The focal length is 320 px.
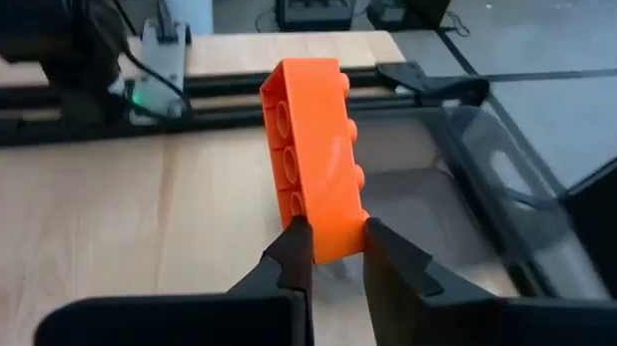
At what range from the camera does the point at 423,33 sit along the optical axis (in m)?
2.169

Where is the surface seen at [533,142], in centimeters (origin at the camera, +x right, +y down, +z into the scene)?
(116.7, -16.1, 164.9)

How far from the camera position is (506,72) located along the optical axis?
6.558 feet

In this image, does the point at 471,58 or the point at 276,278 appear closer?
the point at 276,278

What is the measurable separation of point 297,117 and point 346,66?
0.344 metres

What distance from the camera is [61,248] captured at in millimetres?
267

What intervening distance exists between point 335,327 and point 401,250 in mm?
199

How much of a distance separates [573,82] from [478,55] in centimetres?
61.1

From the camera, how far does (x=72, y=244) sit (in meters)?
0.270

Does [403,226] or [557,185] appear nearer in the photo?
[403,226]

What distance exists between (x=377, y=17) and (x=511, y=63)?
917 mm

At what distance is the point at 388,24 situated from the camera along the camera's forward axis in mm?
2133

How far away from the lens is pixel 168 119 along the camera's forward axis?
0.330 m

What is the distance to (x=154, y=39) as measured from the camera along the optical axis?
397 millimetres

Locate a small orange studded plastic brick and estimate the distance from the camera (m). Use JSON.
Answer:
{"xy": [315, 158], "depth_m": 0.100}

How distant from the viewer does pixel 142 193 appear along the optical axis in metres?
0.306

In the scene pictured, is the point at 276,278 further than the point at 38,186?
No

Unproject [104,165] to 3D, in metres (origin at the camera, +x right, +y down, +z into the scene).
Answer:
(-0.204, -0.008, 0.321)
